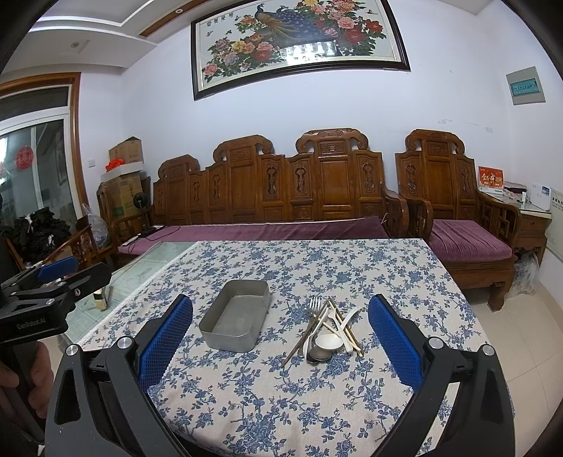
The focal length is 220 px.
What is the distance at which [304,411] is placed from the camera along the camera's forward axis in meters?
0.269

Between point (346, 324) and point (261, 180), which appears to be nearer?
point (346, 324)

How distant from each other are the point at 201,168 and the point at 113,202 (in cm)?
99.5

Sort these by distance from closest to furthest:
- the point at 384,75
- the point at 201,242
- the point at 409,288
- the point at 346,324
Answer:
the point at 346,324
the point at 409,288
the point at 201,242
the point at 384,75

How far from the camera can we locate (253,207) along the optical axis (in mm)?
1652

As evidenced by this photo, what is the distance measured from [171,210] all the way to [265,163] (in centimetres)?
104.3

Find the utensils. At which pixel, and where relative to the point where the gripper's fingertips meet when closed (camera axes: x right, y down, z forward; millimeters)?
[328, 341], offset (98, 176, 270)

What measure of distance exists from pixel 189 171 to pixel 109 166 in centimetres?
95.6

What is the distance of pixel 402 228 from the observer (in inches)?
34.11

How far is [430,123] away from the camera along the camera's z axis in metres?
1.145

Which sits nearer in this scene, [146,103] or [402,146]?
[402,146]

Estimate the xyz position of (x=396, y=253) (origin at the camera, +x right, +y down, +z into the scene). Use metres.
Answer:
(0.419, 0.061, 0.707)

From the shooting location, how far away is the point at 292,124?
4.798 feet

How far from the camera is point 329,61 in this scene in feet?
3.888

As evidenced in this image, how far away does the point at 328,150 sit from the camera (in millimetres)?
1435

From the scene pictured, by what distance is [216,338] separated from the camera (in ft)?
1.316

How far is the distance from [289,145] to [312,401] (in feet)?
5.160

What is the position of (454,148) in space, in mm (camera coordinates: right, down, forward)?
(1293, -660, 1125)

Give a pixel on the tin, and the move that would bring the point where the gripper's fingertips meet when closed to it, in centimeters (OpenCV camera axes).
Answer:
[235,320], offset (-11.4, 17.1, 37.7)
